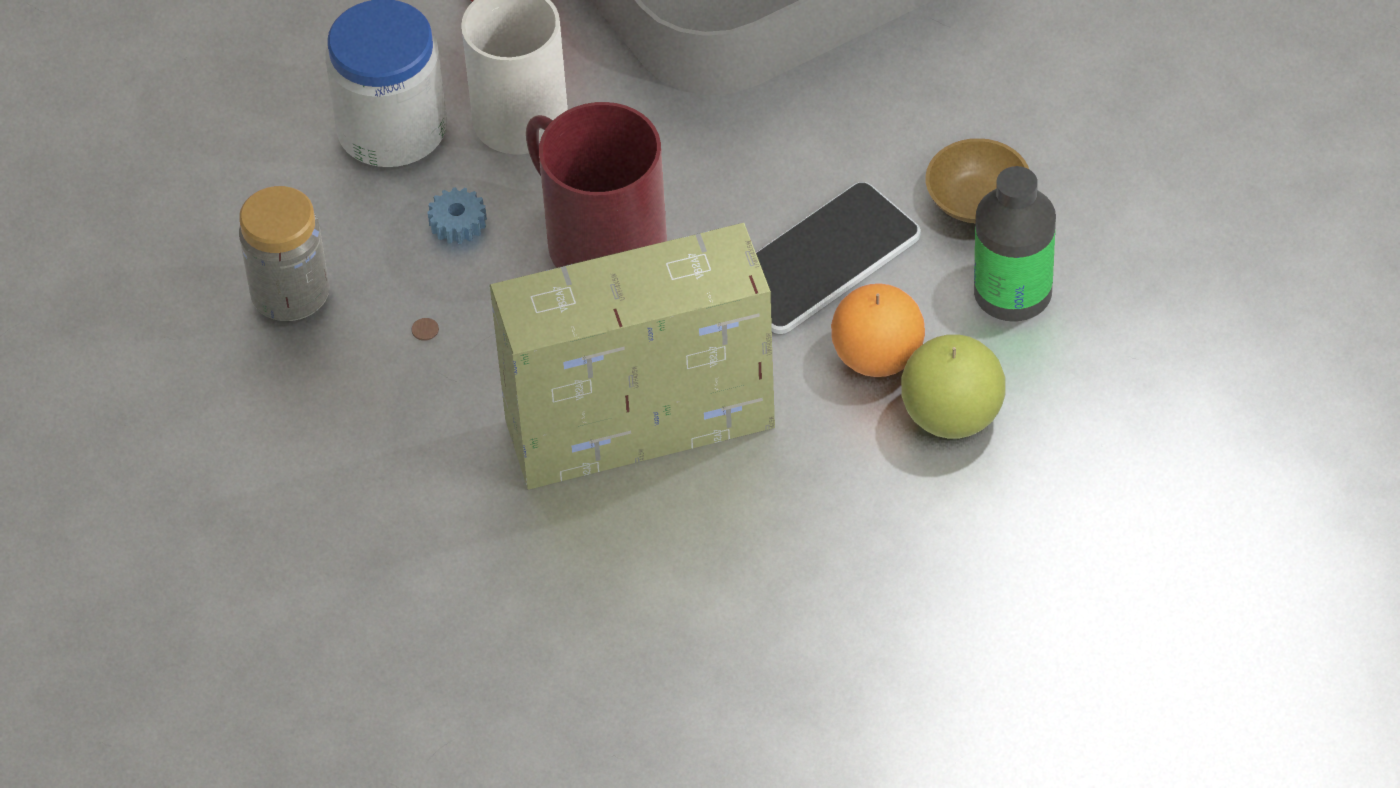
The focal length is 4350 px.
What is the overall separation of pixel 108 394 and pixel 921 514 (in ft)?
2.017

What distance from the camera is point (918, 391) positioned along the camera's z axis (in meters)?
3.153

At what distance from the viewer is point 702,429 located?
3.182m

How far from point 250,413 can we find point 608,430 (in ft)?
0.917

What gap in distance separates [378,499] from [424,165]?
0.319 metres

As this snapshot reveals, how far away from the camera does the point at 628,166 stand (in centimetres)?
330.6

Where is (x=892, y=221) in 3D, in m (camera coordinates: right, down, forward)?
(0.146, -0.131, 3.310)

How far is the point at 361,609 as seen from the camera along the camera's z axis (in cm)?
312.2

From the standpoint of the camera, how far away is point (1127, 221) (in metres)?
3.313

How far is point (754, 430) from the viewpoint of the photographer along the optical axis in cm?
320.1

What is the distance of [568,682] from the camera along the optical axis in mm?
3078

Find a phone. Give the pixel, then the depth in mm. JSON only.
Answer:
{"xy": [832, 252], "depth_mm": 3294}

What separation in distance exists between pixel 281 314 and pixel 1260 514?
29.32 inches

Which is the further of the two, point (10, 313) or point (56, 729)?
point (10, 313)

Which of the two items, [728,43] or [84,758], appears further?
[728,43]

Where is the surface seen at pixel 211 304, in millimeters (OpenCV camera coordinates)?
(-370, -68, 3295)

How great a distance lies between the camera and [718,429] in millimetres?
3188

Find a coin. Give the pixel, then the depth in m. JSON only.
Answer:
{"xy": [425, 329], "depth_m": 3.271}

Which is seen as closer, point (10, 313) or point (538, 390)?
point (538, 390)
